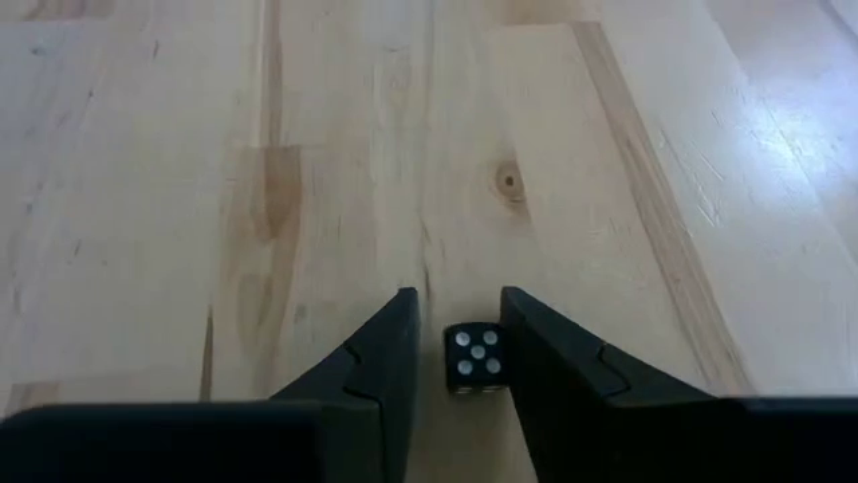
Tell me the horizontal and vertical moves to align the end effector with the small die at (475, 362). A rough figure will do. Right: 0 millimetres, then down: 5 millimetres
